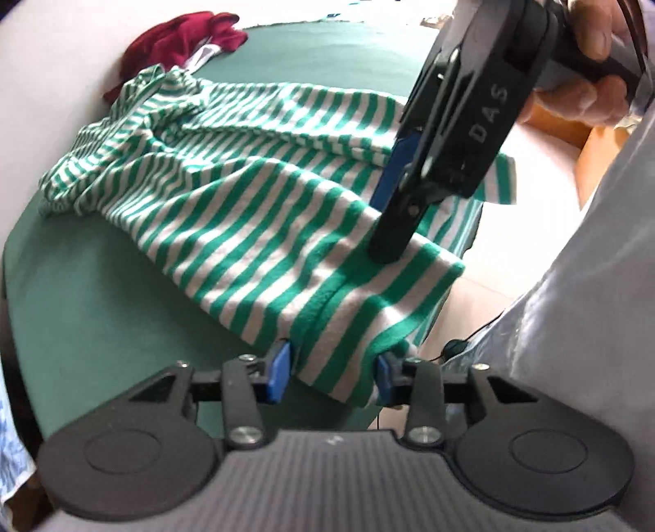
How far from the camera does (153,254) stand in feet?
0.701

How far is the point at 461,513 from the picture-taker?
0.036m

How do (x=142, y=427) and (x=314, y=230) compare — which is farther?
(x=314, y=230)

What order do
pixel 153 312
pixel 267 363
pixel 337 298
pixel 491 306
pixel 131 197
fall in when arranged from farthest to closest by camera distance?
1. pixel 491 306
2. pixel 131 197
3. pixel 153 312
4. pixel 337 298
5. pixel 267 363

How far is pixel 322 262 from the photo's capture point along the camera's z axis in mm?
173

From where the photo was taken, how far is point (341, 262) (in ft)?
0.559

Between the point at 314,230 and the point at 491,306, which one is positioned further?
the point at 491,306

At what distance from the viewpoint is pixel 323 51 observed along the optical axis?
395 millimetres

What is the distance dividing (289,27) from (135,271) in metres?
0.610

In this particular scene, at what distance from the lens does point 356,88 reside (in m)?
0.316

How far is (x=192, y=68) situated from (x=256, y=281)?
528 millimetres

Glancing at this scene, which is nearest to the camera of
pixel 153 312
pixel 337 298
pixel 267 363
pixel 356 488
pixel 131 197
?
pixel 356 488

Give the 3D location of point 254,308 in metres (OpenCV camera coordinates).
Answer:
(-0.046, 0.019, 0.172)

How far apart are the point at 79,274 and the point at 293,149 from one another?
0.261 m

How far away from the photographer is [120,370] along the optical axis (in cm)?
18.4

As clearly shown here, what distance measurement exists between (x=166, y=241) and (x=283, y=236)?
0.097 metres

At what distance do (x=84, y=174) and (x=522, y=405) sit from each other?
489 millimetres

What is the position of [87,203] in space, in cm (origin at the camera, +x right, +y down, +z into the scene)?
(-31.1, -9.2, 28.5)

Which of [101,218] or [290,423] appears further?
[101,218]

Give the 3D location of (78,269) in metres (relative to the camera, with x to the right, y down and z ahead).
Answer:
(-0.278, -0.007, 0.247)

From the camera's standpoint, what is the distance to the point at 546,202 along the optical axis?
1097 mm

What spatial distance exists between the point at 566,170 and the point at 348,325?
5.543 ft

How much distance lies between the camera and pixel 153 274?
22.3 centimetres
